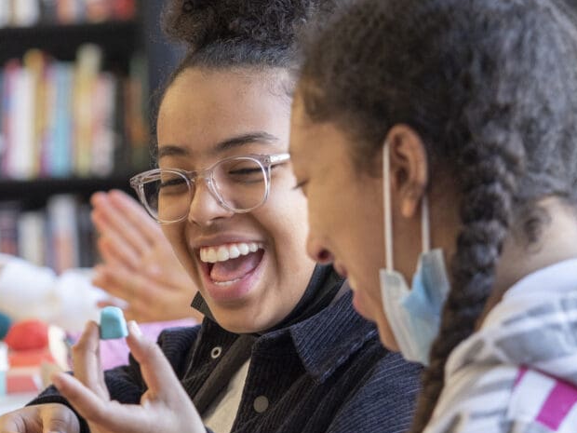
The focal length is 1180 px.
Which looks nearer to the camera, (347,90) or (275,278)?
(347,90)

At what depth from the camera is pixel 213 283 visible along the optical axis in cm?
126

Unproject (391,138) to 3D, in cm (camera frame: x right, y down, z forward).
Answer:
(7, -5, 79)

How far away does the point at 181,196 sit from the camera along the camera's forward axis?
1.26 meters

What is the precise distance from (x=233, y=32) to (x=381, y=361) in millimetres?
416

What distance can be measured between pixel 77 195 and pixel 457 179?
2.56 m

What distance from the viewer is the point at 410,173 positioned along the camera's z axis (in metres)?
0.78

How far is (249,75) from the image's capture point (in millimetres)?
1242

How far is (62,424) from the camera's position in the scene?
1247 mm

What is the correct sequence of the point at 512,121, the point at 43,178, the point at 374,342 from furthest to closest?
the point at 43,178 → the point at 374,342 → the point at 512,121

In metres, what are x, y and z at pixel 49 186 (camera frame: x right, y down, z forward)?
(-0.66, -0.08, 3.25)

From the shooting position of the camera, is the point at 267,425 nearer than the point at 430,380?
No

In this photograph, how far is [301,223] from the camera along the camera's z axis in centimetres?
125

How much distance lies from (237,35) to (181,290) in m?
0.78

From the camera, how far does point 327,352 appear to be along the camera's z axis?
1.15 meters

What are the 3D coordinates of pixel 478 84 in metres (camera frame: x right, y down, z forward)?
(0.12, -0.08, 0.77)

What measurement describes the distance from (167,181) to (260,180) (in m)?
0.11

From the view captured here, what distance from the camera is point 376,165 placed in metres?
0.80

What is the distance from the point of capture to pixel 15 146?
3157mm

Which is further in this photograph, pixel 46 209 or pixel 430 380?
pixel 46 209

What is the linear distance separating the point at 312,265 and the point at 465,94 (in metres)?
0.52

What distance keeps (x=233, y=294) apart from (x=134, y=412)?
1.38 ft

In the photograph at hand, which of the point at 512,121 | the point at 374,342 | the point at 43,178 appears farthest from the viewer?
the point at 43,178
